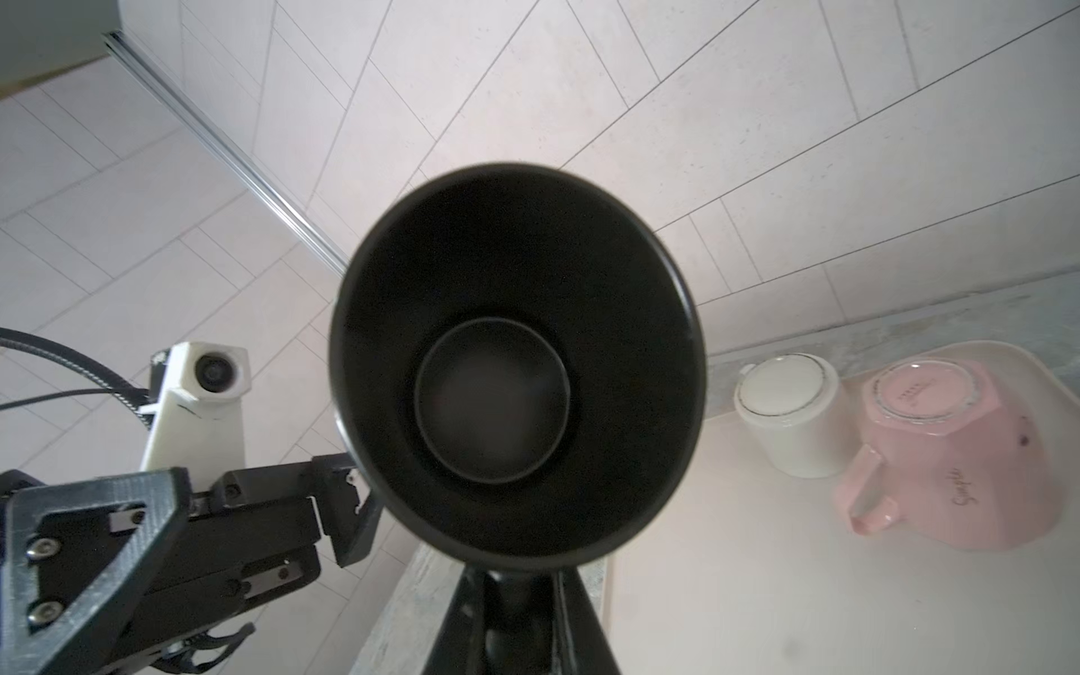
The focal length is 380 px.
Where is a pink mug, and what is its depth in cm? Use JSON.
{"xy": [950, 437], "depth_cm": 22.6}
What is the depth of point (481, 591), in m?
0.07
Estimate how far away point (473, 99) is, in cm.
46.8
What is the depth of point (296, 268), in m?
0.78
